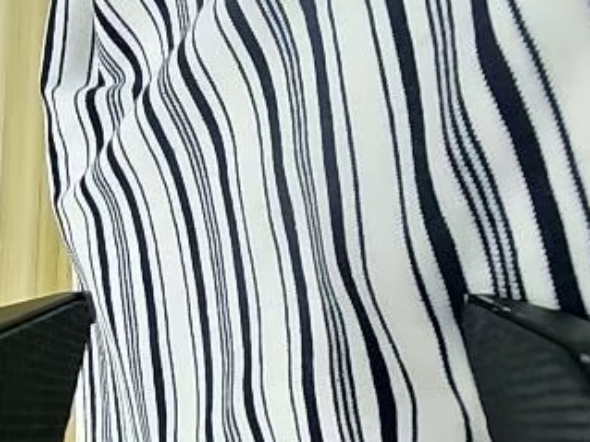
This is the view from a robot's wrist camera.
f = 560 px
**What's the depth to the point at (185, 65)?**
Roughly 16 centimetres

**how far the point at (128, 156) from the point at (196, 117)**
Roughly 3 centimetres

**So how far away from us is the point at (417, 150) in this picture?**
Roughly 11 centimetres

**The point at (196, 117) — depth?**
Roughly 16 centimetres

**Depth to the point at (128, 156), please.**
Roughly 18 centimetres

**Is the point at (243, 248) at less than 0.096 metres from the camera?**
No

